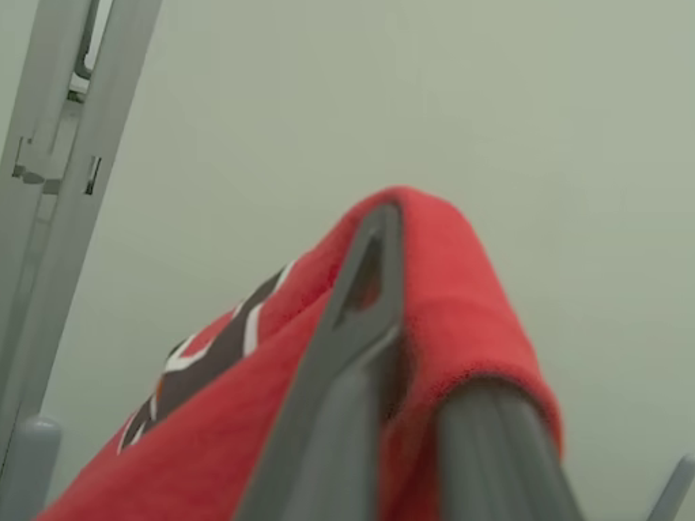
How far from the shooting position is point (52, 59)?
20.05 inches

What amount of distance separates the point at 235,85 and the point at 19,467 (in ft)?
1.287

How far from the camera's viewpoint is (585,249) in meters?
0.767

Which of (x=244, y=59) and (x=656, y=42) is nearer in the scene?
(x=244, y=59)

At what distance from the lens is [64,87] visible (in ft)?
1.713

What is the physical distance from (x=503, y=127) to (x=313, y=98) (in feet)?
0.670

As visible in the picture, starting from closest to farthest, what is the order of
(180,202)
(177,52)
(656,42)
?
1. (177,52)
2. (180,202)
3. (656,42)

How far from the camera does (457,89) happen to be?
2.041 ft

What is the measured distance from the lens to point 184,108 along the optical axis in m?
0.552

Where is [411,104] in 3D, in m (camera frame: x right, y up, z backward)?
(0.061, 0.147, -0.614)

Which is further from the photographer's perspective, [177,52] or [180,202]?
[180,202]

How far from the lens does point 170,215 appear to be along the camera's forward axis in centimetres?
59.0

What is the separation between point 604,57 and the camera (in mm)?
661

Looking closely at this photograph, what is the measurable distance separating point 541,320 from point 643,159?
220mm

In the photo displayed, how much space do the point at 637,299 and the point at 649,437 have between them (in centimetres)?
24.4

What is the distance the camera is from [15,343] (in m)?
0.603

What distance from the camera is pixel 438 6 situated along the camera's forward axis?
580mm

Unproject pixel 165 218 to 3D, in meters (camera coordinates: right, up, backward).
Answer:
(-0.157, 0.037, -0.590)

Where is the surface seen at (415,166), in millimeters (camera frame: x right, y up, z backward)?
(67, 92, -644)

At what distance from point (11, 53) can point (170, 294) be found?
243mm

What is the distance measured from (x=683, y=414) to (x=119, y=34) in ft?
2.941

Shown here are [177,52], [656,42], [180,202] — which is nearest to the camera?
[177,52]

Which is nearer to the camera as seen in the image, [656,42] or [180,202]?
[180,202]
